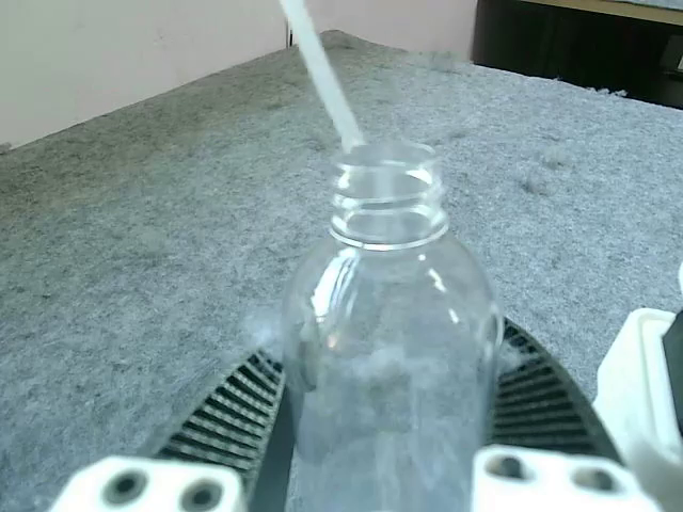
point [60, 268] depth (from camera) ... 31.2 centimetres
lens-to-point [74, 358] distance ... 25.7 centimetres
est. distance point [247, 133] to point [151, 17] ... 16.8 centimetres
